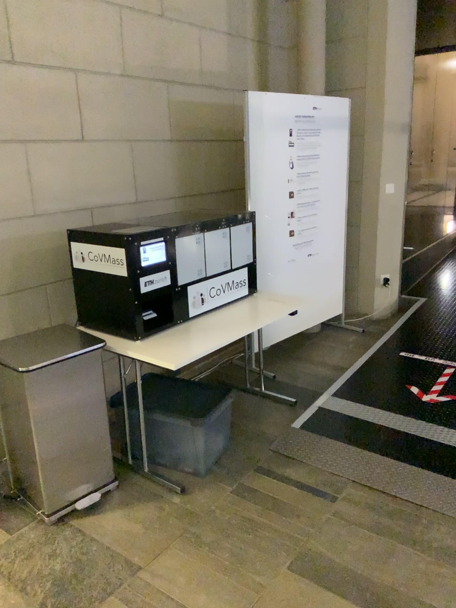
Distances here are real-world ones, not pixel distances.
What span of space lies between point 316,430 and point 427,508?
0.77 metres

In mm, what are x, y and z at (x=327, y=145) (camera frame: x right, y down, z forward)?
(798, -1208, 4008)

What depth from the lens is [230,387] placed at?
347 centimetres

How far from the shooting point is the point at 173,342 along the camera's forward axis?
240cm

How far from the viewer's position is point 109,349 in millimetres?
2379

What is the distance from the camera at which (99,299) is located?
250 cm

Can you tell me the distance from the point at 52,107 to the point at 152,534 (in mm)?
2262

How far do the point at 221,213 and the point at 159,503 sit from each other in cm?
226

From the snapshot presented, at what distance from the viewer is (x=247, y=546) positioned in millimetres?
2068

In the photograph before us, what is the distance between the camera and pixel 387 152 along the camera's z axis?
432cm

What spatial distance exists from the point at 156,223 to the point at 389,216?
2.23 m

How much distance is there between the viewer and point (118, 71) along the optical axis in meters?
3.14

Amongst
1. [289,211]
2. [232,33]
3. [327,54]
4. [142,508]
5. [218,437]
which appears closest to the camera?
[142,508]

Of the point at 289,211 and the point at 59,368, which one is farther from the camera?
the point at 289,211

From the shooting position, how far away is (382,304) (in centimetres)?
472

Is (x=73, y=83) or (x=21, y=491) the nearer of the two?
(x=21, y=491)

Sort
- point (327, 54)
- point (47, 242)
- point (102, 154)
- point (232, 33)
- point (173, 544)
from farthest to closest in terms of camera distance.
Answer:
point (327, 54) > point (232, 33) > point (102, 154) > point (47, 242) > point (173, 544)

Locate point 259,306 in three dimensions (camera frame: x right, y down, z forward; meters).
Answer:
(0.18, 0.05, 2.93)

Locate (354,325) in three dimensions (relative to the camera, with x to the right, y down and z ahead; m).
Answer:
(1.14, 0.25, 4.55)

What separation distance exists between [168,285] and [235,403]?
1.10 meters

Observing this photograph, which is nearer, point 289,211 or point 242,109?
point 289,211

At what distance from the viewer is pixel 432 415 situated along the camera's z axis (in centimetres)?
291

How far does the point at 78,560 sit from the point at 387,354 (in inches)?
102
